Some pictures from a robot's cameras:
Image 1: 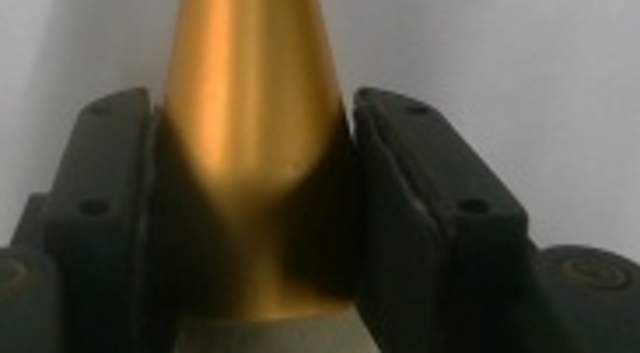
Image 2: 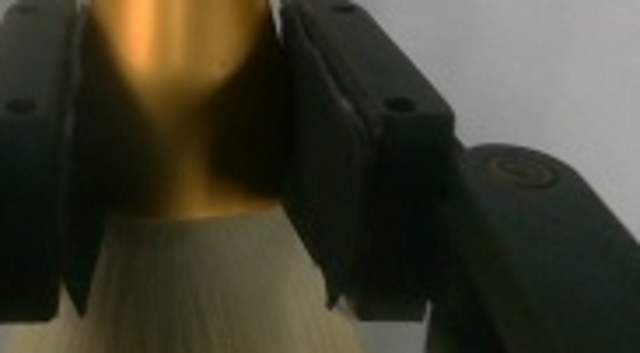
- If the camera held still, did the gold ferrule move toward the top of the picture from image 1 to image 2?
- yes
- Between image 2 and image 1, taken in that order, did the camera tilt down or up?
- up
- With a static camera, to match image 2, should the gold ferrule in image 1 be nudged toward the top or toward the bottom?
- toward the top
